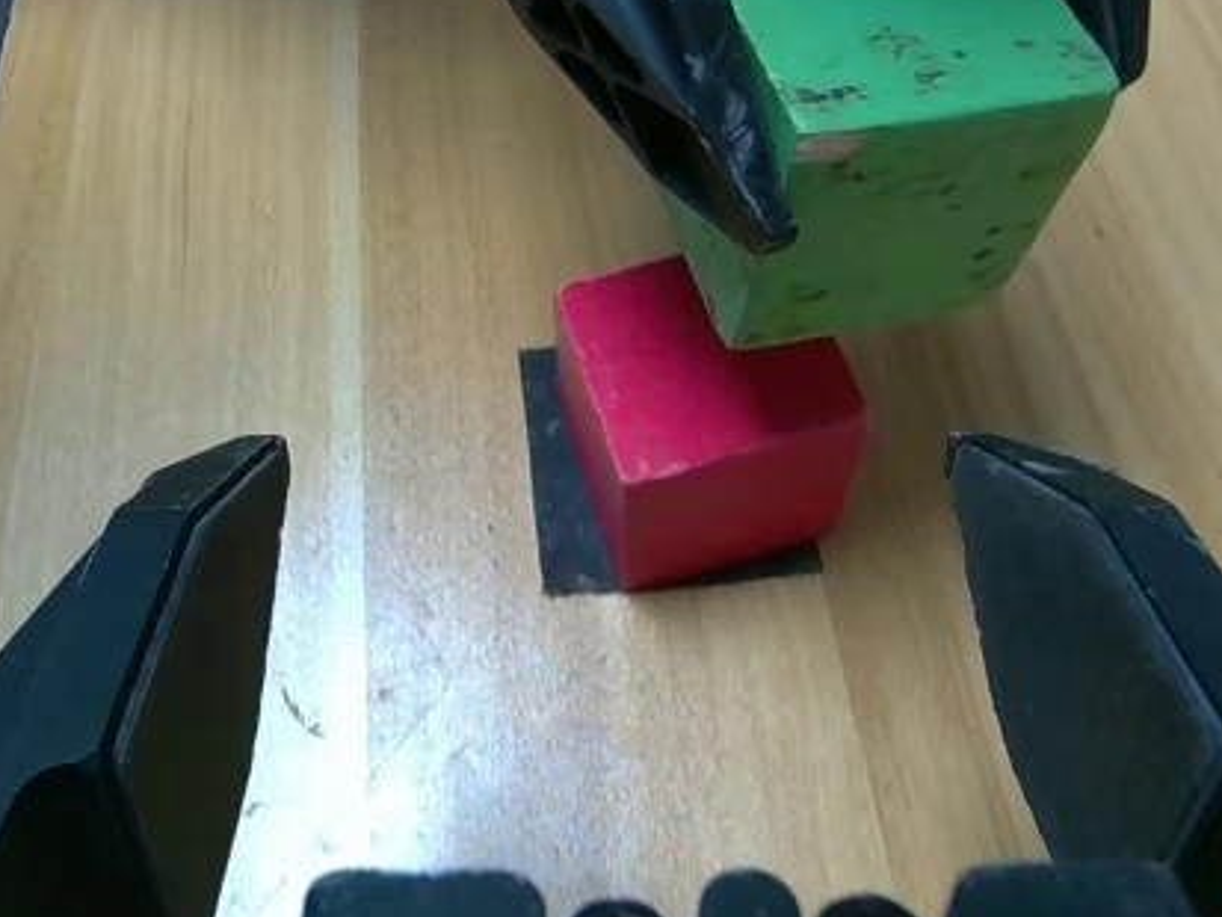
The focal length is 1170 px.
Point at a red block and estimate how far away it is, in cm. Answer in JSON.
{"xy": [708, 415], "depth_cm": 18.1}
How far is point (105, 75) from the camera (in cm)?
29.6
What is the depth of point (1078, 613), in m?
0.091
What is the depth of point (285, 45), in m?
0.297
